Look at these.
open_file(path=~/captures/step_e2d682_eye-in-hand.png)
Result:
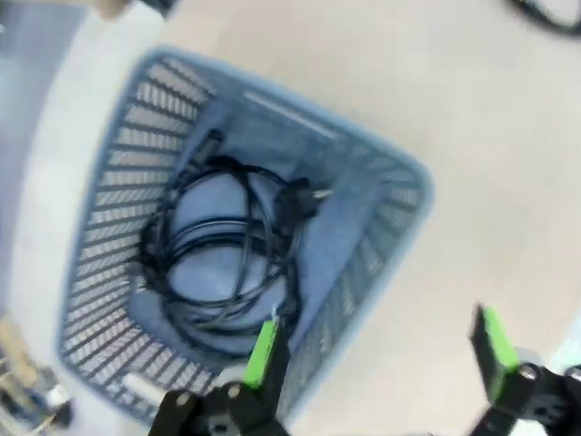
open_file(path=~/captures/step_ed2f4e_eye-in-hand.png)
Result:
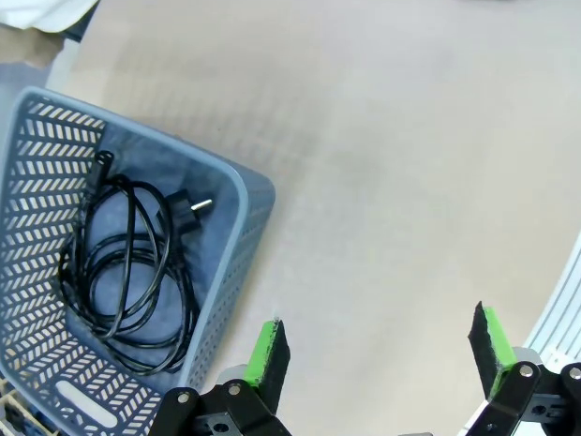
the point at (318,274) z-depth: 303 mm
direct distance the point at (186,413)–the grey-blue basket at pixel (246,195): 115 mm
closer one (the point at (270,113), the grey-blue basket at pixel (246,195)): the grey-blue basket at pixel (246,195)
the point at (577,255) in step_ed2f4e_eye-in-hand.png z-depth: 256 mm
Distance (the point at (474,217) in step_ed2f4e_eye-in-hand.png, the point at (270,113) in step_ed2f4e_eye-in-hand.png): 207 mm
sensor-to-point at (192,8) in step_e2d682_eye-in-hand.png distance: 320 mm
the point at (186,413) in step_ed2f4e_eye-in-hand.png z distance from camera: 84 mm
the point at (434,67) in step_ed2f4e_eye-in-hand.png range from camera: 267 mm
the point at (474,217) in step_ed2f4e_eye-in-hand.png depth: 276 mm
